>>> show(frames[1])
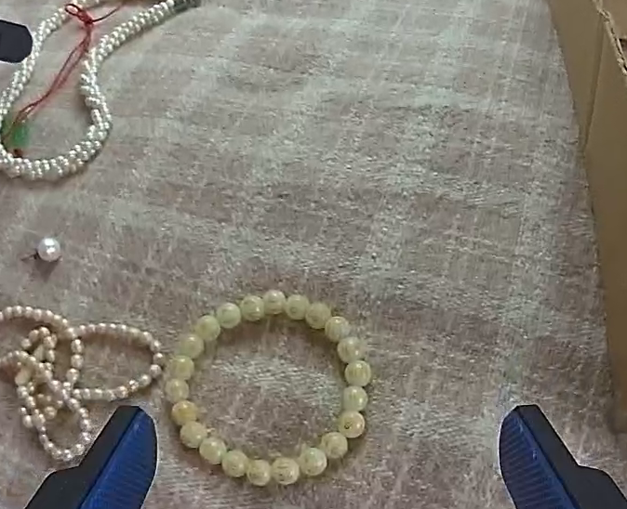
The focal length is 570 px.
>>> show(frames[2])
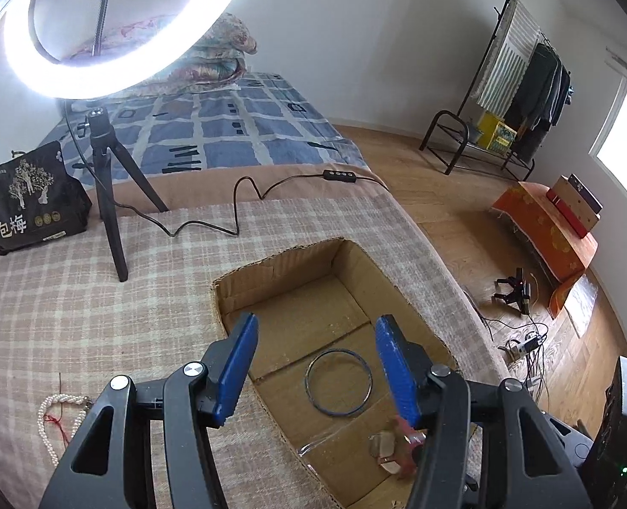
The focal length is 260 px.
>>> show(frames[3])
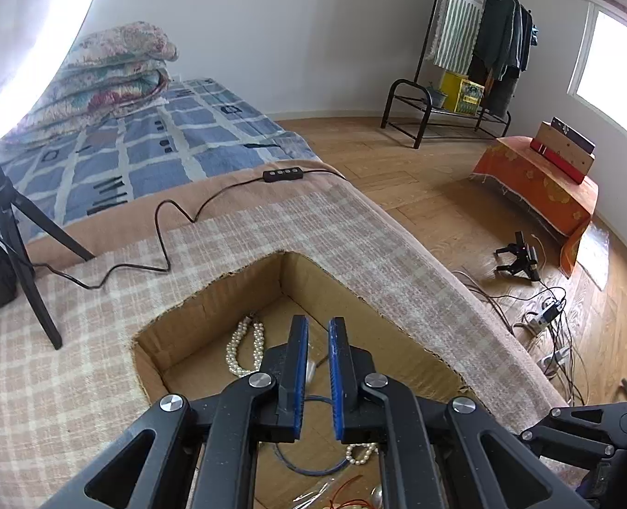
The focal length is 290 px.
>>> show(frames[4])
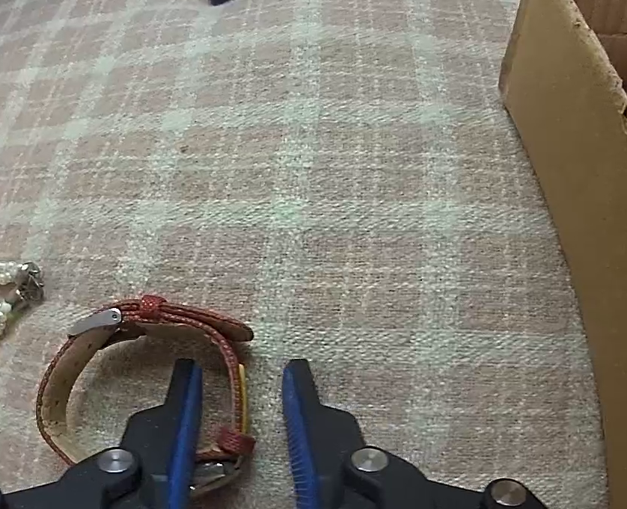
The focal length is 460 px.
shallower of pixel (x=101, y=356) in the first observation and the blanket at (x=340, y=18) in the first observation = pixel (x=101, y=356) in the first observation
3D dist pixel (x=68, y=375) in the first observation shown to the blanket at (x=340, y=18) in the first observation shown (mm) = 189
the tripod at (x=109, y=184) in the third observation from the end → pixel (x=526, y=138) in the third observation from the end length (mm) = 2601
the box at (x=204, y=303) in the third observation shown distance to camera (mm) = 221
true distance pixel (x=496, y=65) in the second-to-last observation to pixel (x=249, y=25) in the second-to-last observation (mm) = 1628
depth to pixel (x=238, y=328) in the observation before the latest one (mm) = 247
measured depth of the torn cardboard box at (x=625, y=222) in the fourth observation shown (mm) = 85
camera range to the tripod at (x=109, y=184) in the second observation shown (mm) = 221
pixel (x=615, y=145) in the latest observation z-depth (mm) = 82
